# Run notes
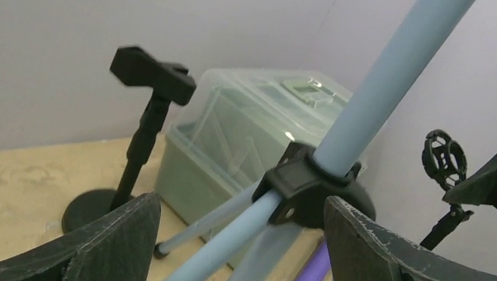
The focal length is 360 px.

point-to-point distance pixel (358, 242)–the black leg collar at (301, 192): 6 centimetres
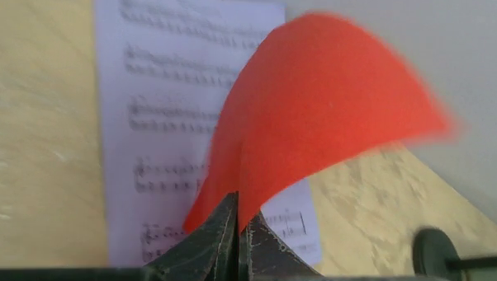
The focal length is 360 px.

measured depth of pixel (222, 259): 8 centimetres
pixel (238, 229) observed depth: 10 centimetres
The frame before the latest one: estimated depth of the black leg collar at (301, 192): 16 centimetres
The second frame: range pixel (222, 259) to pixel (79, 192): 21 centimetres
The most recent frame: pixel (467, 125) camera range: 50 centimetres
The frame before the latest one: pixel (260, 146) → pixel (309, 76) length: 30 centimetres
